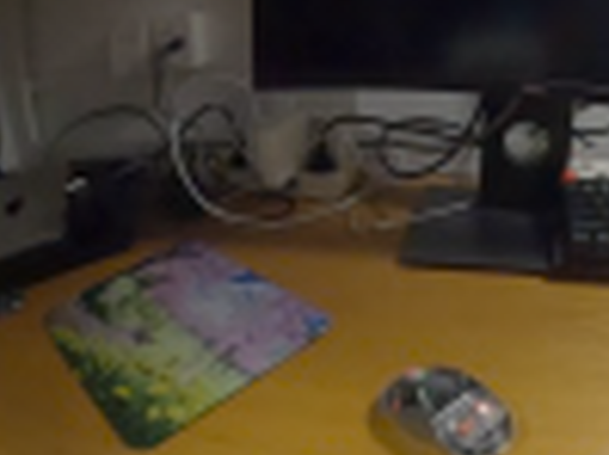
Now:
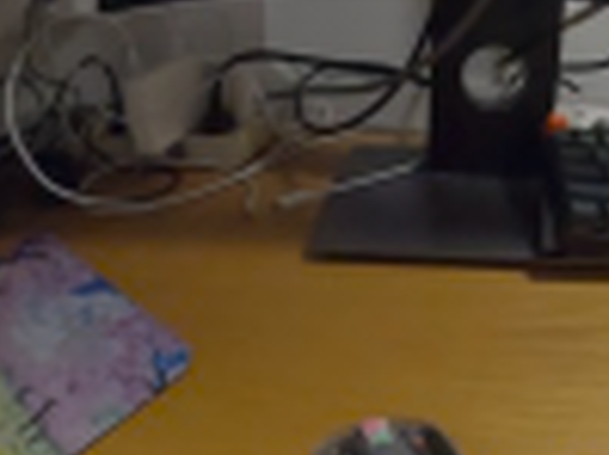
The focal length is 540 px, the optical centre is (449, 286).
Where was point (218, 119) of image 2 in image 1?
[322, 161]
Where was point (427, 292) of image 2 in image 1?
[479, 288]
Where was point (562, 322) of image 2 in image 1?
[563, 309]
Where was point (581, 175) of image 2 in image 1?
[582, 214]
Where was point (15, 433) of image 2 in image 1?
[209, 365]
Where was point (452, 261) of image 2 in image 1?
[494, 269]
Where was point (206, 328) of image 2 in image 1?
[338, 305]
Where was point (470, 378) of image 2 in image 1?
[504, 336]
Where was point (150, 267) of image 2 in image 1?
[289, 267]
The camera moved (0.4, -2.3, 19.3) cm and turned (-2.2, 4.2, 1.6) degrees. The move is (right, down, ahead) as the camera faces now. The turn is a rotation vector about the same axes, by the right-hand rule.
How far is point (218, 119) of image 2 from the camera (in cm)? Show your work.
Same point in image 1: (322, 161)
Lens distortion: too large to triangulate
Depth by eye ≈ 48.2 cm
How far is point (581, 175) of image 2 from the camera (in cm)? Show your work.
Same point in image 1: (582, 214)
Lens distortion: small
Corrected for the turn = (582, 214) rotated by (2.2, -4.2, -1.6) degrees = (539, 191)
Parallax in x = 539 - 581 = -42 px
Pixels from centre = 539 - 449 = 90 px
Depth = (focal length × move right - pixels from centre × move ahead) / parallax = (540 × 0.4 - 90 × 19.3) / (-42) = (216 - 1737) / (-42) = -1521 / (-42) = 36.2 cm
